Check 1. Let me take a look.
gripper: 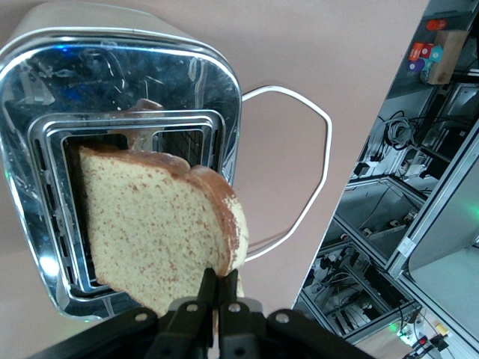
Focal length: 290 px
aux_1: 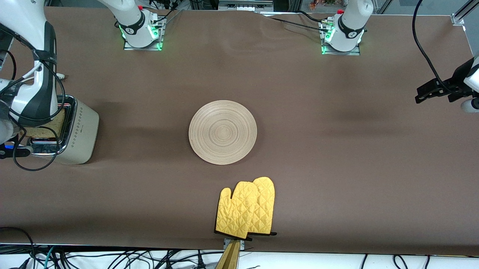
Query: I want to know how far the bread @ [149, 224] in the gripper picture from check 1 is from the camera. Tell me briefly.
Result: Around 165 millimeters.
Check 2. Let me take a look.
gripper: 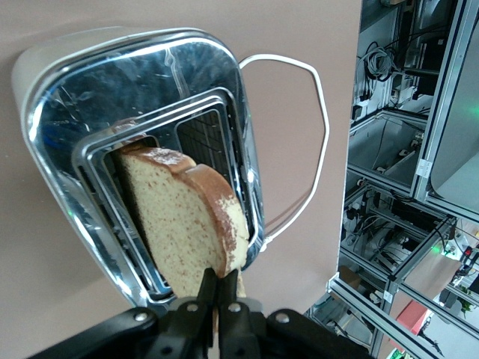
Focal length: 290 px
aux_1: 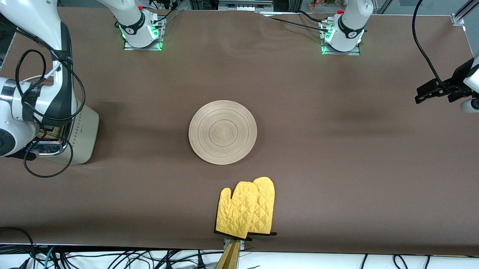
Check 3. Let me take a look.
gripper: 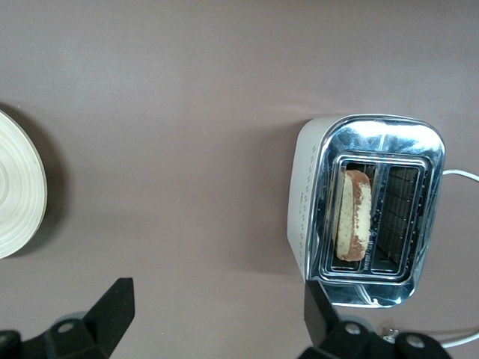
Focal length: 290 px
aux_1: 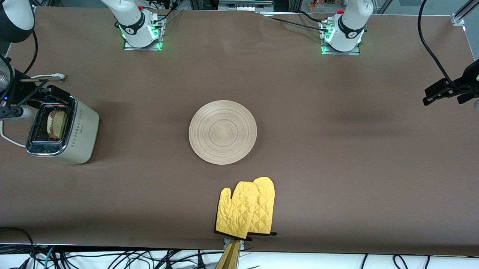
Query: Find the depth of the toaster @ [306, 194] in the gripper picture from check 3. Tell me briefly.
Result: Close to 383 millimeters.
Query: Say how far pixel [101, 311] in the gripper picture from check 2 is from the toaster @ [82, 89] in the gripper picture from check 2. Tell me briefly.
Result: Just about 401 millimeters.
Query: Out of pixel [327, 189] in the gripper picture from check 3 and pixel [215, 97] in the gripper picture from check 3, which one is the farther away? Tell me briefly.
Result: My answer is pixel [215, 97] in the gripper picture from check 3.
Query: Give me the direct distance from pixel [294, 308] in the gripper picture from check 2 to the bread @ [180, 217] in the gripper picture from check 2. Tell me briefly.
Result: My estimate is 809 millimeters.
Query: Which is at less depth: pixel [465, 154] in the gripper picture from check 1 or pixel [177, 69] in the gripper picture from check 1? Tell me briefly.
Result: Should be pixel [177, 69] in the gripper picture from check 1.
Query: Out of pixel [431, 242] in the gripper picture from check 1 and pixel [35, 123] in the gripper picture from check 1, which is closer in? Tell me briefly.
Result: The nearer one is pixel [35, 123] in the gripper picture from check 1.
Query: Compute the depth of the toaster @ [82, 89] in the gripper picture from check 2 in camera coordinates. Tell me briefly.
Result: The toaster @ [82, 89] in the gripper picture from check 2 sits about 158 millimeters away.
